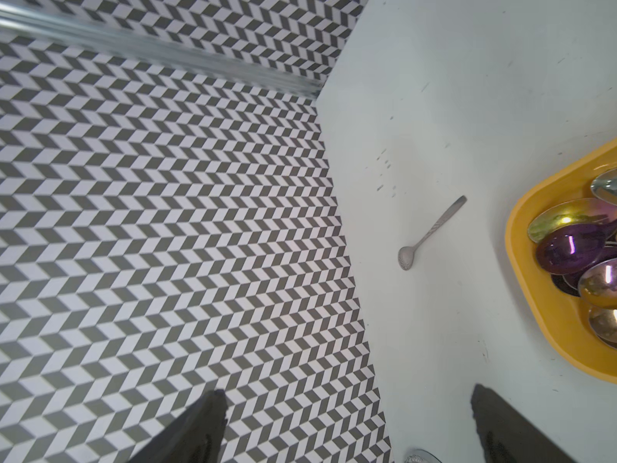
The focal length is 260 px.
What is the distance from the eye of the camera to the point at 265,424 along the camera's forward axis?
0.458 meters

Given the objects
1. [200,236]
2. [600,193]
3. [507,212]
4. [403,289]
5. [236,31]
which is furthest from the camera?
[236,31]

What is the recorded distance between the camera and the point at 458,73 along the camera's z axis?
0.347 meters

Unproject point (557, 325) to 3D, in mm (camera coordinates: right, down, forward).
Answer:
(230, 80, 213)

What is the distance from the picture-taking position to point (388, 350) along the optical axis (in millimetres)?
508

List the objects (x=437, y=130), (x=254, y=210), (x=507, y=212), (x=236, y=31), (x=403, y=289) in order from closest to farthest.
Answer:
(x=507, y=212) → (x=437, y=130) → (x=403, y=289) → (x=254, y=210) → (x=236, y=31)

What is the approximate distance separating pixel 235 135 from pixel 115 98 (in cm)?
20.9

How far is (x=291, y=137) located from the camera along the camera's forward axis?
670mm

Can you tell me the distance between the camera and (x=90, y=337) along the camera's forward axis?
412 mm

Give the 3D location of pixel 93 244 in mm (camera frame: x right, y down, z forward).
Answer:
(-337, 22, 450)

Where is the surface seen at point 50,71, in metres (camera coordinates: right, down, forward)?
(-0.430, -0.250, 0.510)

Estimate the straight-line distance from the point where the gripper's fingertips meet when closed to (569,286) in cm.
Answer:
27.8

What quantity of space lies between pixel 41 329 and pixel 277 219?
0.390 m

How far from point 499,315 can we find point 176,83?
0.711 metres

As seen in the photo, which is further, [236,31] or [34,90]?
[236,31]

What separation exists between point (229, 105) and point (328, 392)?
2.054 feet

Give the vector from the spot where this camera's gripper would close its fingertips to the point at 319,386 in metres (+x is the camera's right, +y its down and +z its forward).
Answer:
(0.014, 0.239, 0.421)

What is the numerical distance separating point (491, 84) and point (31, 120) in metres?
0.678

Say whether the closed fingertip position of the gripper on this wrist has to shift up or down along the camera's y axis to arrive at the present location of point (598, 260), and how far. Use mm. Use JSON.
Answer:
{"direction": "up", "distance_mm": 34}

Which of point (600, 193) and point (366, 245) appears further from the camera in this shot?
point (366, 245)

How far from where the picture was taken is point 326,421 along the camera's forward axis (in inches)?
19.54

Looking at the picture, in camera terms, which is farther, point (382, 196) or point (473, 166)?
point (382, 196)

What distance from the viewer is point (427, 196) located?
15.80 inches

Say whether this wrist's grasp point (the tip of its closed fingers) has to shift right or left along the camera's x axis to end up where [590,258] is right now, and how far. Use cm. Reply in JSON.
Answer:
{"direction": "right", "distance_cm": 24.3}

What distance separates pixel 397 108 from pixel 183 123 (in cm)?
42.7

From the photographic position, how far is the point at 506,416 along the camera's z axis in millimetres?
64

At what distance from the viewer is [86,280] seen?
1.416 ft
